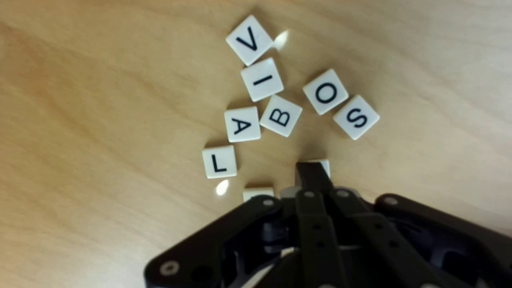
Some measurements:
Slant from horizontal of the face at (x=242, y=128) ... 1°
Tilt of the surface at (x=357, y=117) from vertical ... 90°
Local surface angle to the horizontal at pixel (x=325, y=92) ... 1°
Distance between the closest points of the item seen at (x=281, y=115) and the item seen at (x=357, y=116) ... 0.02 meters
